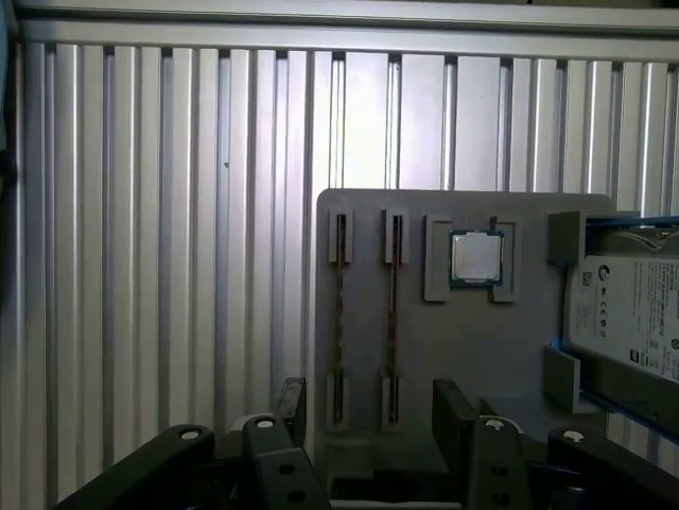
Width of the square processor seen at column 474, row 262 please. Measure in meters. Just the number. 0.03
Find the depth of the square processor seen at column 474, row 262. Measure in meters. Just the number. 0.28
